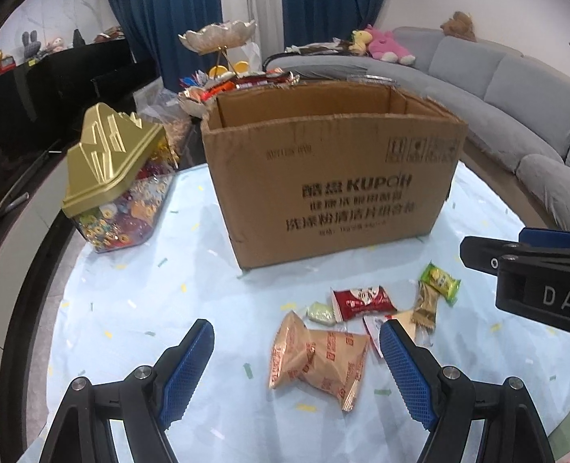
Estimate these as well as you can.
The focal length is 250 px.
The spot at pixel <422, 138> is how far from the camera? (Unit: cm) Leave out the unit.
17.7
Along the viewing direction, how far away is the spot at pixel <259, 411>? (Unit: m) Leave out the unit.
0.158
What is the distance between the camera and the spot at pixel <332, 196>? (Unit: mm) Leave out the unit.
208
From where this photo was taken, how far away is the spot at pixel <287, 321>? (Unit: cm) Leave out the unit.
19.4
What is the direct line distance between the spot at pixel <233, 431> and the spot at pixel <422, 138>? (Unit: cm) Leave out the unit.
28.5
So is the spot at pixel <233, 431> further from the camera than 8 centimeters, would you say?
yes
